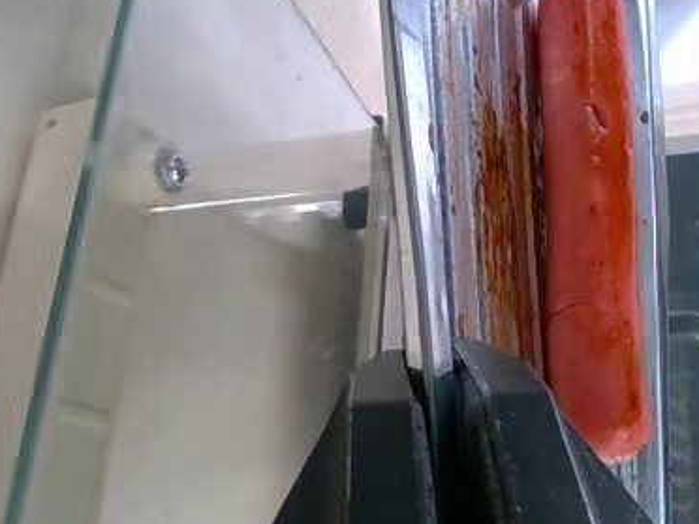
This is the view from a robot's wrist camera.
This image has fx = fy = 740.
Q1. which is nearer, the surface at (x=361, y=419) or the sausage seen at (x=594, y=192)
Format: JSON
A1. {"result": "surface at (x=361, y=419)"}

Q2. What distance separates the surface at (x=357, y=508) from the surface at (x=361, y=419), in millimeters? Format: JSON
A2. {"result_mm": 11}

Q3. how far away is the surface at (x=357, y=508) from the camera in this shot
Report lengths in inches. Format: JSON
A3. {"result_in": 2.4}

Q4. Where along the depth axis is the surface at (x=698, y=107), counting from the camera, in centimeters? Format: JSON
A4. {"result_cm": 24.6}

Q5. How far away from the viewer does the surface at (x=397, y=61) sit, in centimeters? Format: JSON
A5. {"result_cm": 8.3}

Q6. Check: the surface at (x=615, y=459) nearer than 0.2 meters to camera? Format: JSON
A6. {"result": true}

